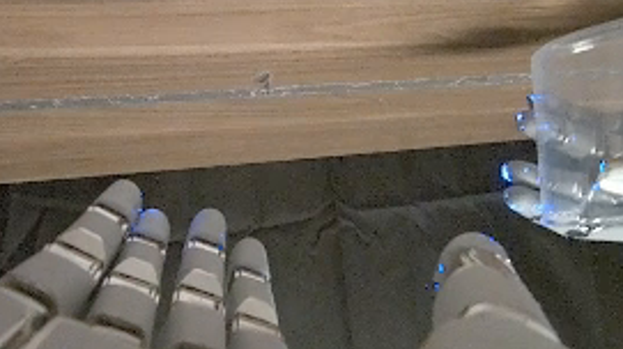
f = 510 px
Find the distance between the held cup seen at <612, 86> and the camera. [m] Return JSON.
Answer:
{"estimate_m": 0.298}
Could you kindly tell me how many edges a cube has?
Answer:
Twelve edges
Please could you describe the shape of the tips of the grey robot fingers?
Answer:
The fingertips are rounded.
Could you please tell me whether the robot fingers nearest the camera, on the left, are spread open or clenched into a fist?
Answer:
They are extended and open rather than clenched into a fist.
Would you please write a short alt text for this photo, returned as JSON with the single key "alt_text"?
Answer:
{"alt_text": "A robot hand's grey fingers in front of a wooden surface and dark fabric, with a clear container at the right."}
